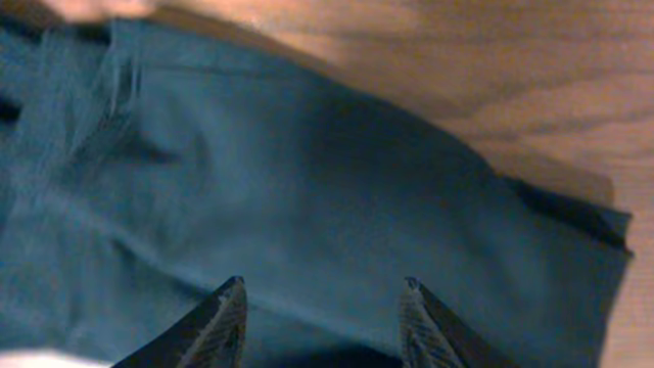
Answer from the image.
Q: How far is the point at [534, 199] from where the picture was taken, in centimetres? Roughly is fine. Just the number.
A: 18
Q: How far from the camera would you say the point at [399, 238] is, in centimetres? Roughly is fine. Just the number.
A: 16
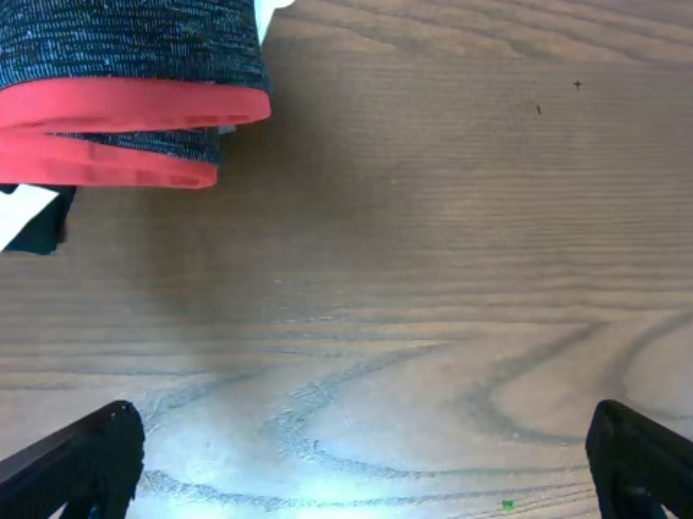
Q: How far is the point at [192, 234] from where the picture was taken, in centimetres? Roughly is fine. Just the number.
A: 25
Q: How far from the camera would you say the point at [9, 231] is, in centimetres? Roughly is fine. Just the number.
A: 20
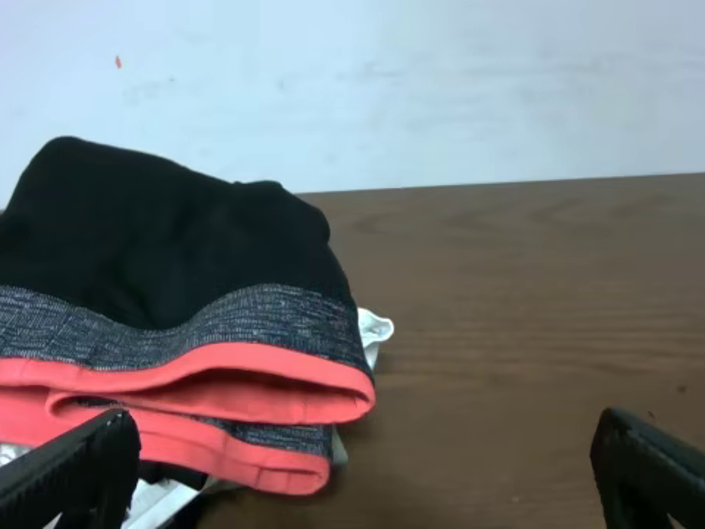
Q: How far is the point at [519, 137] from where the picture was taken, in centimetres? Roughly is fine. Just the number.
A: 61
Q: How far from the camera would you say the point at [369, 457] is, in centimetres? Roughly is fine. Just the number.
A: 28
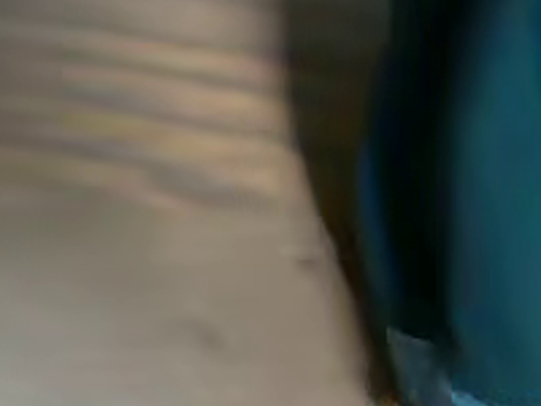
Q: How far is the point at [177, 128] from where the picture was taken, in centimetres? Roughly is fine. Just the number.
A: 25
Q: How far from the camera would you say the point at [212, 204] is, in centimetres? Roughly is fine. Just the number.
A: 25
